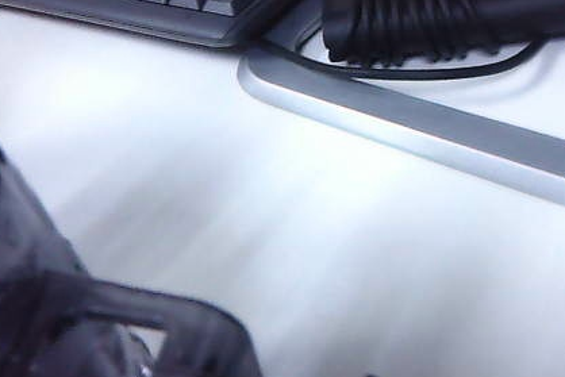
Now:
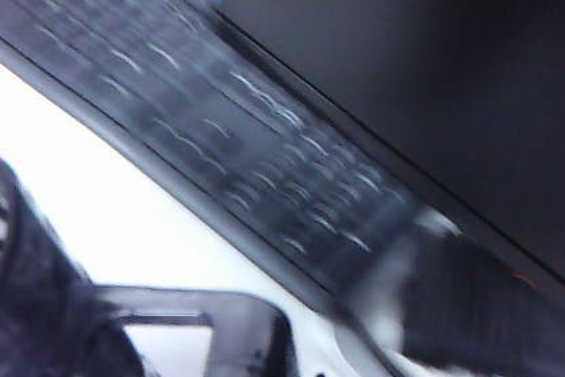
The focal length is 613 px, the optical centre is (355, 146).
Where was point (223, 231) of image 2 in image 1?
[120, 21]
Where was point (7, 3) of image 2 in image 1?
out of view
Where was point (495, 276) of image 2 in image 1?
out of view
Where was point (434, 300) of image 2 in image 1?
out of view
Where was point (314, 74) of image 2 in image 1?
out of view
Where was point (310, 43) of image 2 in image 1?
out of view
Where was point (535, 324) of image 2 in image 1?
out of view
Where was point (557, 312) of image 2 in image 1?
out of view
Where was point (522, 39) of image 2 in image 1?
out of view
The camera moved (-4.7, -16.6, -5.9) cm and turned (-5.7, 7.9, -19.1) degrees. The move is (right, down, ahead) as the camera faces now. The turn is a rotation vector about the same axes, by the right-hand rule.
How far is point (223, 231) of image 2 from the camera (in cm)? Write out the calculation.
In image 1: (120, 21)
Lens distortion: small
Without the rotation = (120, 21) rotated by (5.7, -7.9, 19.1) degrees = (80, -145)
Disparity in y = -145 - 231 = -376 px
Pixels from centre = -145 - 146 = -291 px
Depth = (focal length * move down - pixels from centre * move ahead) / disparity = (613 * (-16.6) - (-291) * (-5.9)) / (-376) = (-10175.8 - 1716.9) / (-376) = -11892.7 / (-376) = 31.6 cm
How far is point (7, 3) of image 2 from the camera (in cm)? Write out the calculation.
In image 1: out of view, so can't triangulate
Depth by eye ~ 39.3 cm
